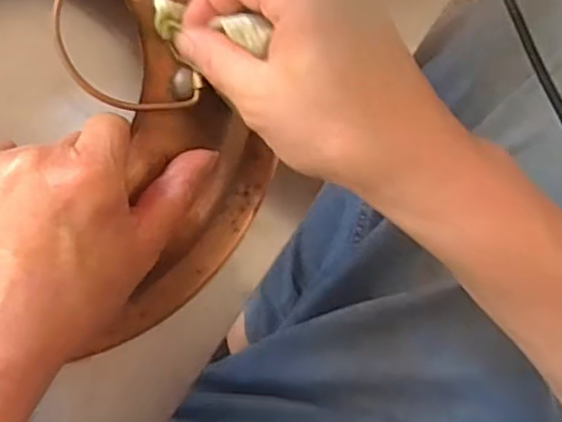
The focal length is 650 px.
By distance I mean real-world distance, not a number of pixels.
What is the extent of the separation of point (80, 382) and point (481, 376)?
0.758 feet

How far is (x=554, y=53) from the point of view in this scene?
426 mm

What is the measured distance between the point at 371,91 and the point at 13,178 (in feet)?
0.476

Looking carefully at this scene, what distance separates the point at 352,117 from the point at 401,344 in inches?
8.76

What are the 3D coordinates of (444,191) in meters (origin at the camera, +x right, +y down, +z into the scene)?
(0.058, -0.009, 0.262)

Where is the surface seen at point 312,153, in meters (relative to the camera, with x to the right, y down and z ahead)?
(0.011, -0.024, 0.267)

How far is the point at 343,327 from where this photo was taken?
44.7cm

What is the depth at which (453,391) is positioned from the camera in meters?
0.434

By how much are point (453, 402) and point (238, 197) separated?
0.603 feet

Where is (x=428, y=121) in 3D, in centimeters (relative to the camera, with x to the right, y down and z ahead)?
(5.4, -3.5, 26.2)

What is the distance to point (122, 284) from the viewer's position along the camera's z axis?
0.275 m

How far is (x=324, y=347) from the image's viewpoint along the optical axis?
1.467 ft

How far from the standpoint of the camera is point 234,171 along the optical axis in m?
0.347

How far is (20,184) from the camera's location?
0.811 ft

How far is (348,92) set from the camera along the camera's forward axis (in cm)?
25.4

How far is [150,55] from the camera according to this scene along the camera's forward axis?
0.297 metres

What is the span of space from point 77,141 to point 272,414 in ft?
0.748
